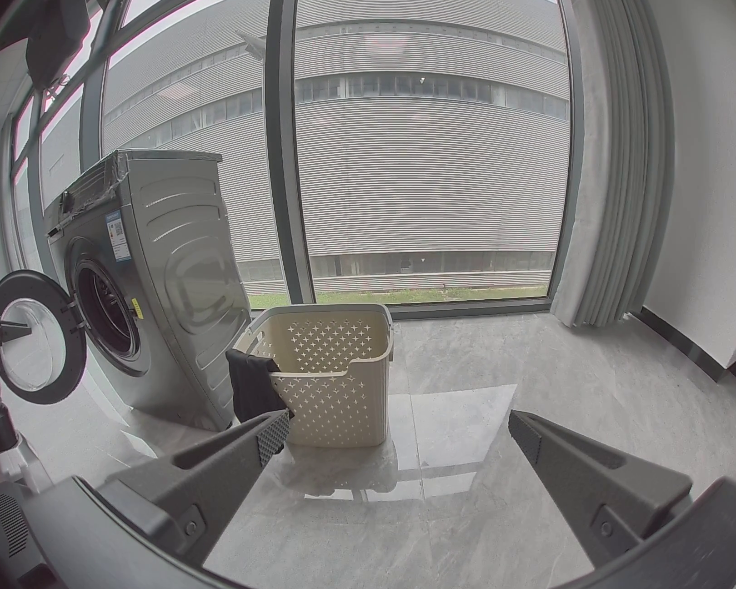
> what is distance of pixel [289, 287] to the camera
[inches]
Roughly 43.3 inches from the viewpoint.
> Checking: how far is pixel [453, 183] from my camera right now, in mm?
1012 millimeters or so.
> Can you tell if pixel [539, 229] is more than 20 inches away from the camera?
yes
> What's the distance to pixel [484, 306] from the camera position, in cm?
Estimated at 121.5 centimeters.
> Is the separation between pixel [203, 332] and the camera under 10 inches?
no
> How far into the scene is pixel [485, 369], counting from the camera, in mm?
847 millimeters or so.
